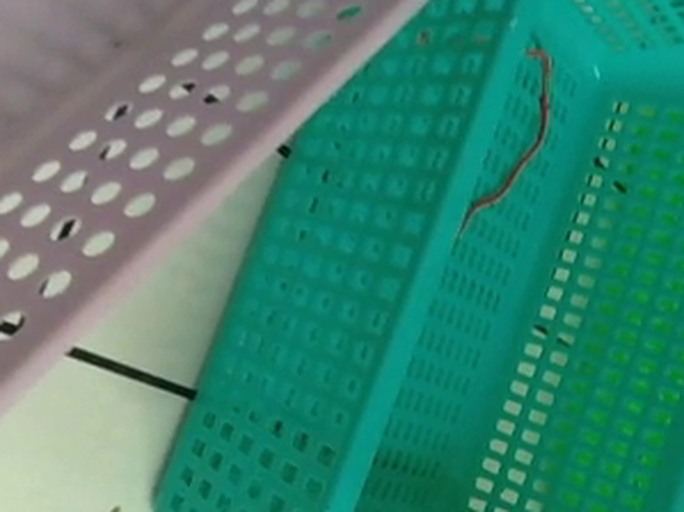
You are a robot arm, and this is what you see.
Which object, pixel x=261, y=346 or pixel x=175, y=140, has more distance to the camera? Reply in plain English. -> Looks like pixel x=261, y=346.
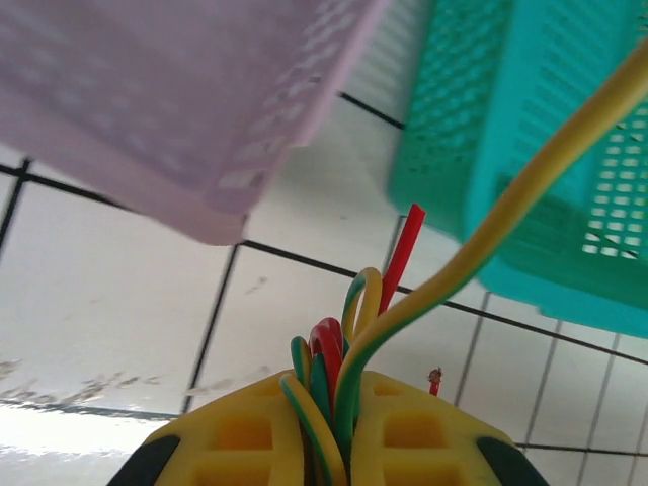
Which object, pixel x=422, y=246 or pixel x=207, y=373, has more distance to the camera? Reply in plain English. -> Looks like pixel x=422, y=246.
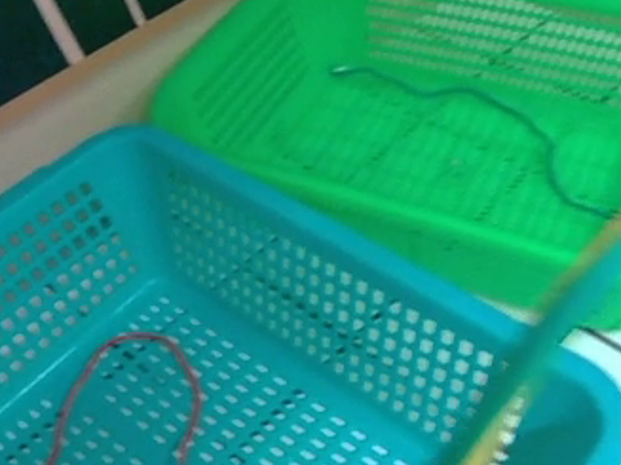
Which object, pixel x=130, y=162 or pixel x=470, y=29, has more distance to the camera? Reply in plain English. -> Looks like pixel x=470, y=29.
